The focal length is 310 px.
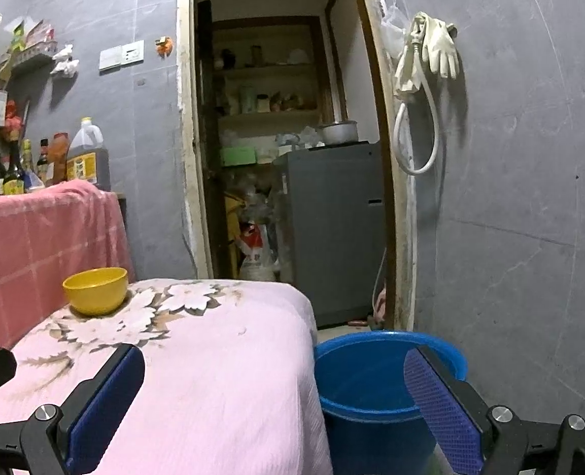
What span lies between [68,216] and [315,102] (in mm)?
1998

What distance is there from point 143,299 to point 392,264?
0.895m

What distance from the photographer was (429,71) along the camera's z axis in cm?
87.0

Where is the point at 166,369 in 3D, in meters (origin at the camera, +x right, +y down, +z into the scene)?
(-0.142, 0.149, 0.310)

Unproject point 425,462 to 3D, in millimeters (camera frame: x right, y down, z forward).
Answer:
(216, 341, 359)

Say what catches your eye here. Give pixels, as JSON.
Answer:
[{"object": "blue bucket", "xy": [375, 405]}]

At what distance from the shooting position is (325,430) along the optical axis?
32.5 cm

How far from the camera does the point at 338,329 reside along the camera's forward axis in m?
1.453

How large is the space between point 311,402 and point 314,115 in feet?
7.209

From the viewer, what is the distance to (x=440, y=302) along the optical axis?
1.041m

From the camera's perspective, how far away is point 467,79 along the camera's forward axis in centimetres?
73.1

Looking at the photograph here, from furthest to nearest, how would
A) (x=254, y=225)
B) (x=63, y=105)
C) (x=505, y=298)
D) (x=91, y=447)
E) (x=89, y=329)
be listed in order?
(x=254, y=225), (x=63, y=105), (x=505, y=298), (x=89, y=329), (x=91, y=447)

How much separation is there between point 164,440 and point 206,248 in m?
0.835

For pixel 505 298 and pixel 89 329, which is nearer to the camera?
pixel 89 329

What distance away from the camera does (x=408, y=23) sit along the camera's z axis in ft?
2.896

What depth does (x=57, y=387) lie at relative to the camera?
0.831 feet

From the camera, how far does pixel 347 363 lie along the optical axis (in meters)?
0.547

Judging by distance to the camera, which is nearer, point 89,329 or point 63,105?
point 89,329
